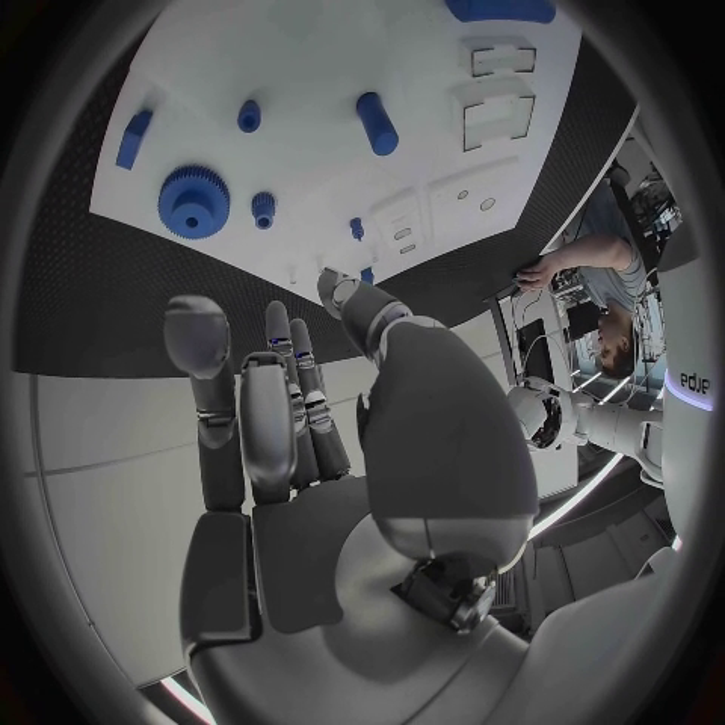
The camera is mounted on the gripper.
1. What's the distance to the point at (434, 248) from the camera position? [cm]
Its depth is about 30.1 cm.
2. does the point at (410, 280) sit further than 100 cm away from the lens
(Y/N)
N
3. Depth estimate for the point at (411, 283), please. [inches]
Around 17.5 in.
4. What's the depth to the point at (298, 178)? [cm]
14.3 cm from the camera.
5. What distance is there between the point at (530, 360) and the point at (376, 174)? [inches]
Just about 32.7 in.
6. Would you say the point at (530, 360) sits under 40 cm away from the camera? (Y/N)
N
